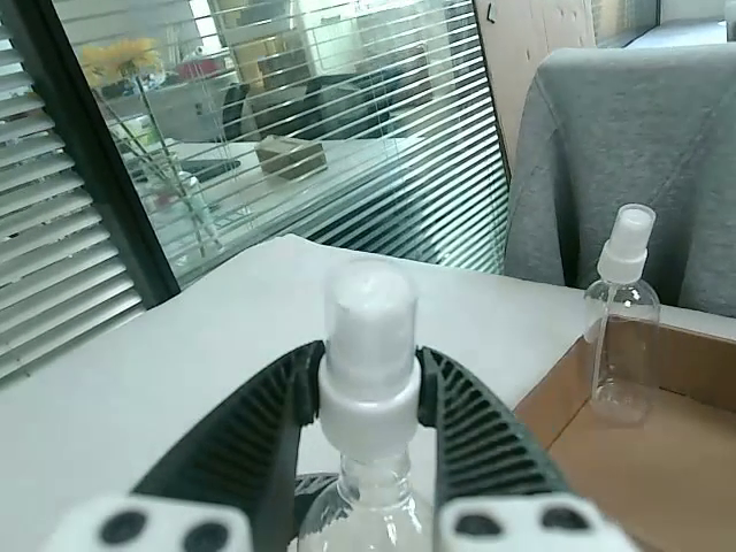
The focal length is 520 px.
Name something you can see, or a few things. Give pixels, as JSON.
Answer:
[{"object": "clear bottle", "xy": [366, 513]}]

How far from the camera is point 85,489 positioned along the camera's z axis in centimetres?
40.4

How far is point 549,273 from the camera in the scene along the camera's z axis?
532 millimetres

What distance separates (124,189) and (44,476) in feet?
1.117

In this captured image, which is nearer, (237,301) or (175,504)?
(175,504)

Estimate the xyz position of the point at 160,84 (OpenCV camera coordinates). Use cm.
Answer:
(-28.9, -25.5, 69.1)

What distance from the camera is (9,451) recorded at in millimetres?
462

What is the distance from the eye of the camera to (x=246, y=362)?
505 millimetres

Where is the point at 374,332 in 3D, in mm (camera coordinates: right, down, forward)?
(-1, 12, 110)

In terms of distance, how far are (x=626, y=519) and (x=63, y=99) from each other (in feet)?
2.124

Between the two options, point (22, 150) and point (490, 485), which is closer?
point (490, 485)

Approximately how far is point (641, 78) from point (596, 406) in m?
0.250

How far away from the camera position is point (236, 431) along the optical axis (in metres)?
0.096

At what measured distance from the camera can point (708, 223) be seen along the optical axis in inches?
15.57

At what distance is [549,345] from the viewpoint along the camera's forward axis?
419mm

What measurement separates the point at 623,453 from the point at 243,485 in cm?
30.5

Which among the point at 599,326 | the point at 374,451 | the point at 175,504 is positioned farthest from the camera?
the point at 599,326

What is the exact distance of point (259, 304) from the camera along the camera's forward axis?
598mm
